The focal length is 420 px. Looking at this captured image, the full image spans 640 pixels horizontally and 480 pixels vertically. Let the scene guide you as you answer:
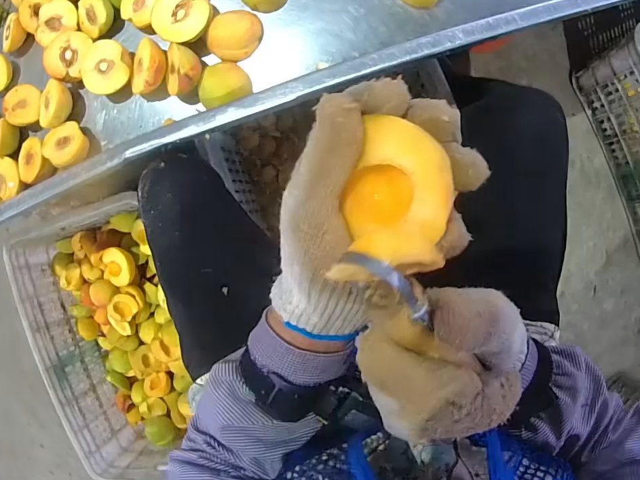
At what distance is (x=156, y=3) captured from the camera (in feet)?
1.29

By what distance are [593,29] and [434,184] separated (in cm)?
88.6

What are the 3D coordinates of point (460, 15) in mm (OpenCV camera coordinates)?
(167, -252, 412)

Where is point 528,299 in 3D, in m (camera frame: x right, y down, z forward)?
(0.237, 0.077, 0.435)

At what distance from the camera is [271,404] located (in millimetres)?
261

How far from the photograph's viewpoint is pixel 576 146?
30.04 inches

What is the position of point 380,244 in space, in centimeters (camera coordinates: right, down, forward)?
(2.2, 0.2, 15.0)

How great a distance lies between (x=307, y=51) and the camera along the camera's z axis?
0.44 m

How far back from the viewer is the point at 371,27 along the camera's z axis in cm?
42.3

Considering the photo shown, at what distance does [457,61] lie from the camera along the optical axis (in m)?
0.77

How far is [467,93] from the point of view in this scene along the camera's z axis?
516 mm

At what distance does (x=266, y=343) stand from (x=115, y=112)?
36.2 cm

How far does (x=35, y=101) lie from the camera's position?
17.18 inches

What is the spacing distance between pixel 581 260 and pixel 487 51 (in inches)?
19.63

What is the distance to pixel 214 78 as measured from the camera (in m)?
0.42
